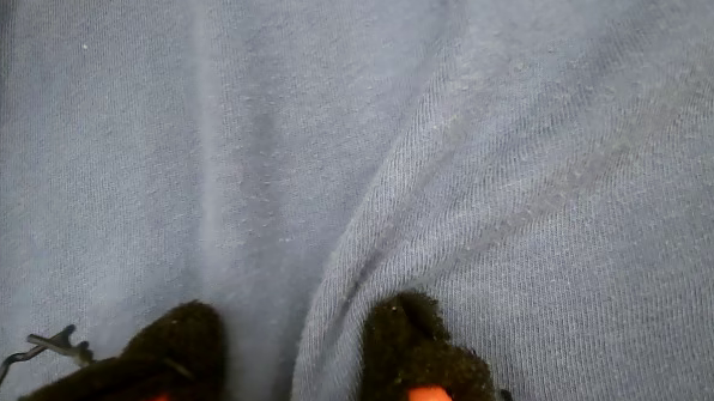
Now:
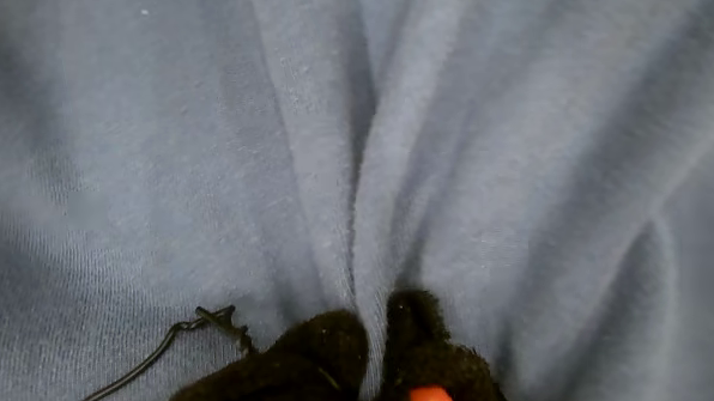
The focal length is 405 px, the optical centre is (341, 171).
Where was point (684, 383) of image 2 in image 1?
out of view
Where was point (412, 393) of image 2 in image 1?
on the gripper
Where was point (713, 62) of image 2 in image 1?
out of view
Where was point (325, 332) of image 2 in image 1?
on the gripper
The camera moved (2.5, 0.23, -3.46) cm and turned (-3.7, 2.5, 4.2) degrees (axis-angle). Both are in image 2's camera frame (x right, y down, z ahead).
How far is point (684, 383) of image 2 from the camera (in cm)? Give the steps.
Match in image 1: out of view, so can't triangulate
Depth by eye ≈ 9.6 cm
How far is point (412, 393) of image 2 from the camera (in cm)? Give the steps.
Match in image 1: it moves with the camera, so can't triangulate
Depth by eye ≈ 7.8 cm
